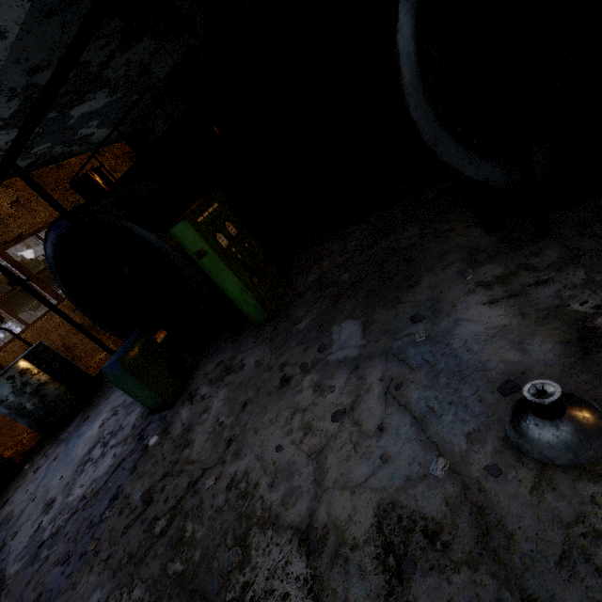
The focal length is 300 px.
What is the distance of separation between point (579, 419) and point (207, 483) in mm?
3727

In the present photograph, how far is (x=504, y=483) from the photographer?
2.08 meters

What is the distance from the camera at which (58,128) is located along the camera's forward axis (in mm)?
10367

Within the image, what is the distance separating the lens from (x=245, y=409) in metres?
4.40

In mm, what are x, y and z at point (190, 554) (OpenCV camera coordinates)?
(-1150, 2637, 3131)

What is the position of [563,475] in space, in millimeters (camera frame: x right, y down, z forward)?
(1696, 1125, 1941)

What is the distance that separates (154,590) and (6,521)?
19.7ft

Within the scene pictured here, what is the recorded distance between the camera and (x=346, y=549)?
7.68ft

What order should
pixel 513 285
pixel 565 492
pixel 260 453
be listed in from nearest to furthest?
pixel 565 492 < pixel 513 285 < pixel 260 453

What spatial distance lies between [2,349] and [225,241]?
920 centimetres

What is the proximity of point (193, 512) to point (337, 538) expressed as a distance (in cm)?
198

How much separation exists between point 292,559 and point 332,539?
0.40 metres

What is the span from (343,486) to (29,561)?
5.65 meters

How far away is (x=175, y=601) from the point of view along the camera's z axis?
2.85m

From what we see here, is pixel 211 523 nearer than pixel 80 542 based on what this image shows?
Yes

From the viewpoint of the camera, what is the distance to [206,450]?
13.9ft

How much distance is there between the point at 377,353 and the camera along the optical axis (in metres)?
3.69

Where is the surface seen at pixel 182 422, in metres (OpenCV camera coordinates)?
(-2.04, 2.09, 5.15)

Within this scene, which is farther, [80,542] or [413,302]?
[80,542]

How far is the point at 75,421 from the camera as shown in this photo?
8531 millimetres

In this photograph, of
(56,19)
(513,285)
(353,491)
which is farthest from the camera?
(56,19)

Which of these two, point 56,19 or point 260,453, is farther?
point 56,19

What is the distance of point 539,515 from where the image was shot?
1.87 metres
